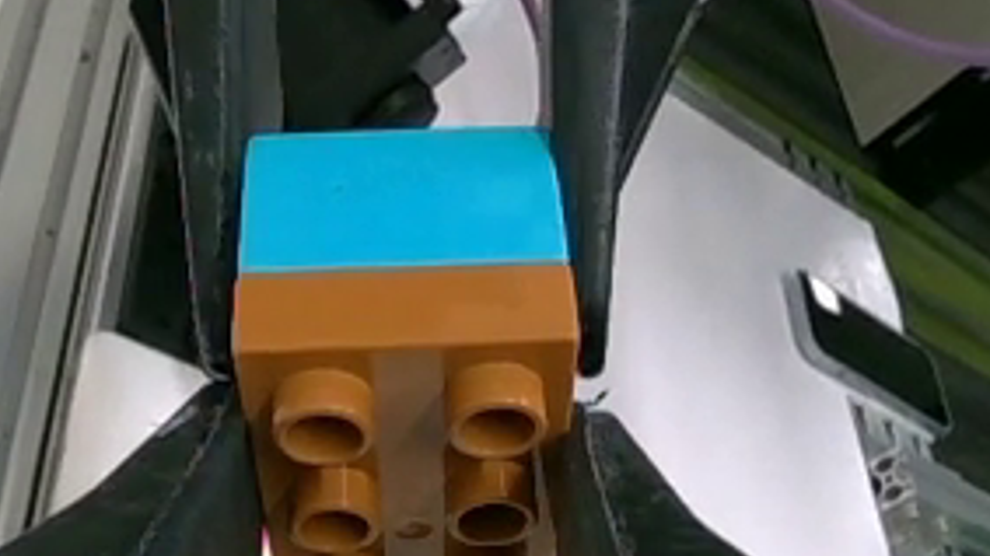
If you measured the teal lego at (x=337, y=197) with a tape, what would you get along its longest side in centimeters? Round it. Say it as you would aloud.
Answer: Three centimetres.
